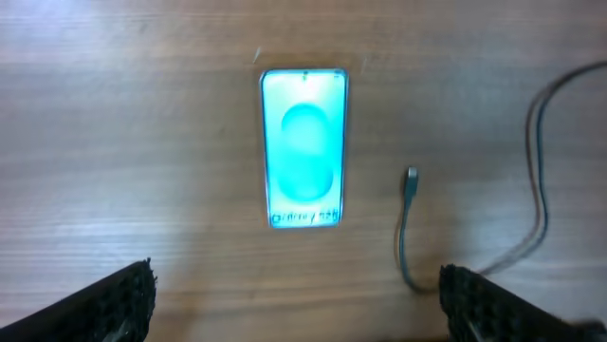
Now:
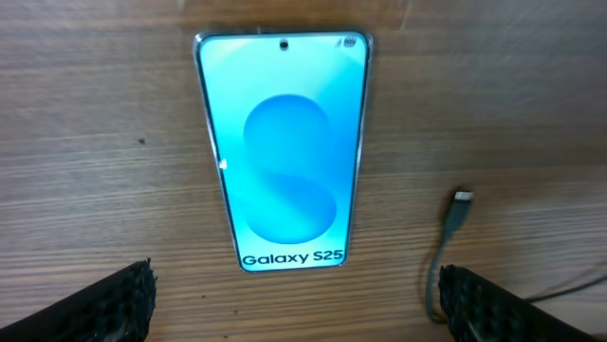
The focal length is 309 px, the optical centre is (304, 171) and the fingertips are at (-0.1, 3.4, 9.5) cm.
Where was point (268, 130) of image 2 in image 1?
[294, 124]
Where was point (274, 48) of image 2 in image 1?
[300, 77]
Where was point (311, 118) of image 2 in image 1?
[317, 117]
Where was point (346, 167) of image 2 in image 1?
[338, 148]
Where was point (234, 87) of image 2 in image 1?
[278, 100]
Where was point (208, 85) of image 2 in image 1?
[265, 97]
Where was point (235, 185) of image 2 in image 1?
[273, 157]
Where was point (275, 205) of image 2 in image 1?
[295, 173]
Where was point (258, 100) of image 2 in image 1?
[289, 106]
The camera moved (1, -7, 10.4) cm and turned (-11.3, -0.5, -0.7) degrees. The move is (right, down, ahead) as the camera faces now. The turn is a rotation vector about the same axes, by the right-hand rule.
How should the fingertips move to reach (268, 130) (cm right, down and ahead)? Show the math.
Match in image 1: (294, 124)
Lens distortion: small
Corrected for the turn = (294, 124) rotated by (11.3, 0.5, 0.7) degrees = (297, 59)
Shift in y = 59 - 130 = -71 px
Pixels from centre = 59 - 171 = -112 px
Depth = (focal length · move down - pixels from centre · move ahead) / shift = (309 · (-7) - (-112) · 10.4) / (-71) = (-2163 - (-1164.8)) / (-71) = -998.2 / (-71) = 14.1 cm
Right of the camera = (x - centre x) · depth / focal length = (268 - 304) · 14.1 / 309 = -1.6 cm
Down from the camera = (y - centre y) · depth / focal length = (130 - 171) · 14.1 / 309 = -1.9 cm
Offset = (right, down, depth) - fingertips = (-1.6, -1.9, 14.1) - (-0.1, 3.4, 9.5) = (-1.5, -5.3, 4.6) cm
Is that point where the fingertips would close? no
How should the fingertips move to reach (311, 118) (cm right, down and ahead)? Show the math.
Match in image 1: (317, 117)
Lens distortion: small
Corrected for the turn = (317, 117) rotated by (11.3, 0.5, 0.7) degrees = (322, 51)
Shift in y = 51 - 118 = -67 px
Pixels from centre = 51 - 171 = -120 px
Depth = (focal length · move down - pixels from centre · move ahead) / shift = (309 · (-7) - (-120) · 10.4) / (-67) = (-2163 - (-1248)) / (-67) = -915 / (-67) = 13.7 cm
Right of the camera = (x - centre x) · depth / focal length = (311 - 304) · 13.7 / 309 = 0.3 cm
Down from the camera = (y - centre y) · depth / focal length = (118 - 171) · 13.7 / 309 = -2.3 cm
Offset = (right, down, depth) - fingertips = (0.3, -2.3, 13.7) - (-0.1, 3.4, 9.5) = (0.4, -5.7, 4.2) cm
Is that point where the fingertips would close? no
